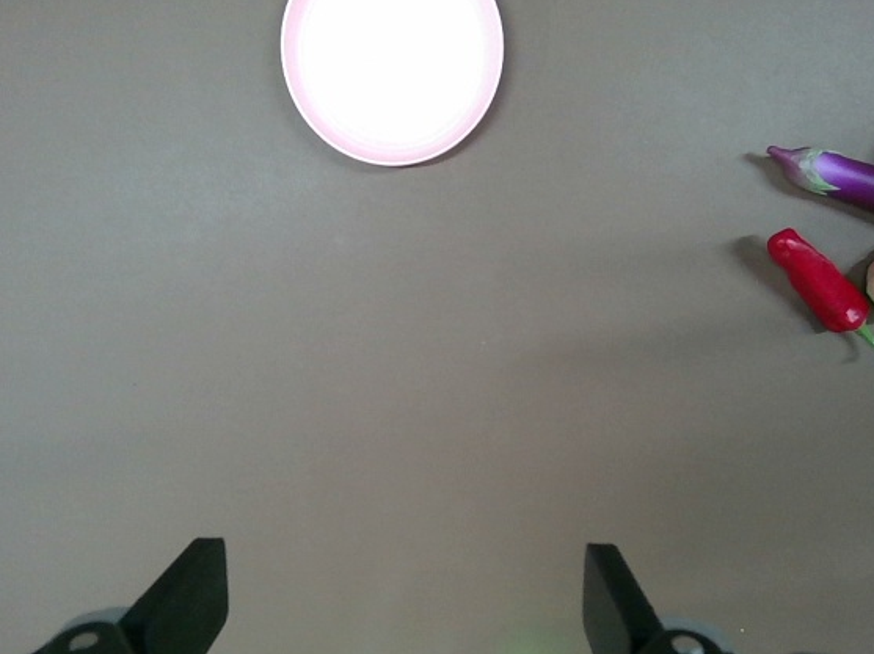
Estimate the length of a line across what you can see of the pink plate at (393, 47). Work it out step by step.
Physical size ≈ 19.4 cm
Opposite edges: (283, 65), (501, 65)
Size in pixels = 501 − 283 = 218 px
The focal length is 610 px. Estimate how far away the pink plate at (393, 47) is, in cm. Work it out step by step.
Depth = focal length × physical size ÷ size in pixels = 610 × 19.4 ÷ 218 = 54.3 cm
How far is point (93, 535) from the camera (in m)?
0.680
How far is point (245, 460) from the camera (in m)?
0.657
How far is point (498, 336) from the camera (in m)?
0.622
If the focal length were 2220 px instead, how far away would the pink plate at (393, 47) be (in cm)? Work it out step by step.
Depth = focal length × physical size ÷ size in pixels = 2220 × 19.4 ÷ 218 = 197.6 cm
